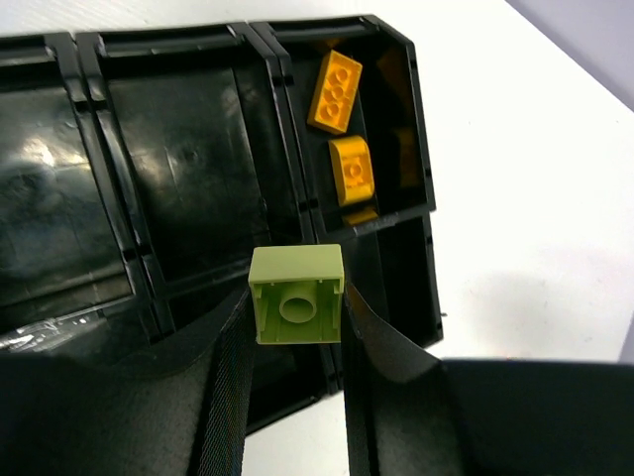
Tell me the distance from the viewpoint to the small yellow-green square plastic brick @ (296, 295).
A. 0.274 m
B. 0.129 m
B.
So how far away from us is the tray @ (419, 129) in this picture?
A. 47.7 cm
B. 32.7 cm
B.
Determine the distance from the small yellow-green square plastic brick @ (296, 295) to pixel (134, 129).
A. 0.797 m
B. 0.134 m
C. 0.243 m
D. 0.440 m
C.
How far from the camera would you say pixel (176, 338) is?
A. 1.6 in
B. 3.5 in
B.
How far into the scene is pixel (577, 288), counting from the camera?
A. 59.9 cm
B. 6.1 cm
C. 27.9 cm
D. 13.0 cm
A.
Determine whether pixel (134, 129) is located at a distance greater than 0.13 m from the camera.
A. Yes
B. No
A.
